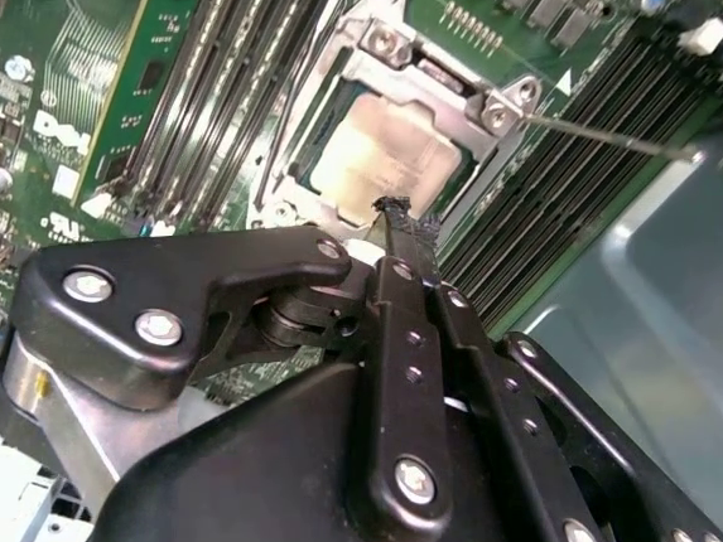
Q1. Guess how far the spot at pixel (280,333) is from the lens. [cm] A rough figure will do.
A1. about 11cm

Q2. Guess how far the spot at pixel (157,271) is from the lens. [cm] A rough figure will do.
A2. about 8cm

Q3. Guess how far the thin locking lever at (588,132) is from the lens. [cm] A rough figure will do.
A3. about 18cm

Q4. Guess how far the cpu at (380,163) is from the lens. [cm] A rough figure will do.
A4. about 17cm

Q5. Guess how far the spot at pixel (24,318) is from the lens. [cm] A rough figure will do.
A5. about 7cm

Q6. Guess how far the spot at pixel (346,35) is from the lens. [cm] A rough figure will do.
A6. about 16cm

